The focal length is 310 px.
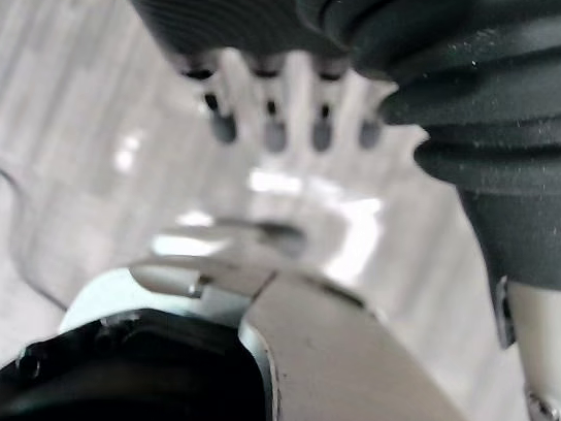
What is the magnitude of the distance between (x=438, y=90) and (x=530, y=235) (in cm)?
3.8

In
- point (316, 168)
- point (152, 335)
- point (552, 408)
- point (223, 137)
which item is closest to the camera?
point (552, 408)

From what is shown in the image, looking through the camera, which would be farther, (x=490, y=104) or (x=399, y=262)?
(x=399, y=262)

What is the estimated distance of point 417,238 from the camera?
1.896ft

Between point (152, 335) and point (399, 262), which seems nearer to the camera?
point (152, 335)

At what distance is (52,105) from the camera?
594 millimetres

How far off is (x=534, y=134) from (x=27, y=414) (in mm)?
117

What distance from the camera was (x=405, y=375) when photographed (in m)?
0.14

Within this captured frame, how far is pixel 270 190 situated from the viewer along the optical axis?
58.0cm

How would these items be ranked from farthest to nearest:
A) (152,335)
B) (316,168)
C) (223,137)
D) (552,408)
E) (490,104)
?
(316,168)
(223,137)
(152,335)
(552,408)
(490,104)

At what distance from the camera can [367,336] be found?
5.77 inches

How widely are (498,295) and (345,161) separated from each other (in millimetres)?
509

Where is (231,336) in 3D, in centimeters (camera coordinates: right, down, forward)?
(-2.2, 5.6, 13.8)

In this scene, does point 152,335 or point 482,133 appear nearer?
point 482,133

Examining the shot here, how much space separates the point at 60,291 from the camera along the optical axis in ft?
1.97

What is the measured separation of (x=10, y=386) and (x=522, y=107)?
0.397ft

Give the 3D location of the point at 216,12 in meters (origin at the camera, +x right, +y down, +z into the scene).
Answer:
(-0.016, -0.049, 0.079)

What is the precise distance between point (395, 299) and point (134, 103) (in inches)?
23.88

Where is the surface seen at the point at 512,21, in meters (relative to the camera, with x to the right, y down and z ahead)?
(0.035, -0.029, 0.047)

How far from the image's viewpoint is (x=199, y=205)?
23.02 inches

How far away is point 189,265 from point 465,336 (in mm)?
612

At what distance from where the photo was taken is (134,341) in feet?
0.33

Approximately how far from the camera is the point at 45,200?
59.6 centimetres
